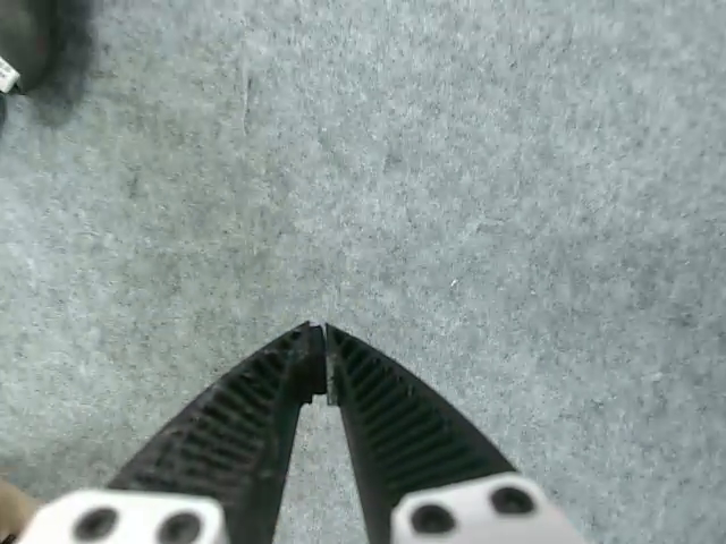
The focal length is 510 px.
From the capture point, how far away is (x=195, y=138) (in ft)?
0.859

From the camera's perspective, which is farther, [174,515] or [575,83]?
[575,83]

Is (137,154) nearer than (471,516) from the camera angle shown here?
No

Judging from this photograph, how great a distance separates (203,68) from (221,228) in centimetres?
8.0

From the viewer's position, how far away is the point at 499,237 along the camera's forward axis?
25.1 cm

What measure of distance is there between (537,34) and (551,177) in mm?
67

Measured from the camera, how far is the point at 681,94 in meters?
0.239

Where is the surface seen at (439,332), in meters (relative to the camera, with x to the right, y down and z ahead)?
(0.042, 0.034, 0.256)

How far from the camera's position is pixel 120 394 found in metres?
0.275

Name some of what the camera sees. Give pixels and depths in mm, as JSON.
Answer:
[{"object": "grey table", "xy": [511, 171], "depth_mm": 248}]

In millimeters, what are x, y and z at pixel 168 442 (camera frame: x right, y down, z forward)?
(-33, 31, 90)

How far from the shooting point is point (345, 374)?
114mm

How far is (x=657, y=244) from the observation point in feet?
0.801

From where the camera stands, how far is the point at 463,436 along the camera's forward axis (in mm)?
93

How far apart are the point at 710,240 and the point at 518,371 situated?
0.353 ft

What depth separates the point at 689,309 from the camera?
0.803 ft

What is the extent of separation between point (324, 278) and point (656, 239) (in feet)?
0.523

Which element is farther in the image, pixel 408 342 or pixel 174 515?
pixel 408 342
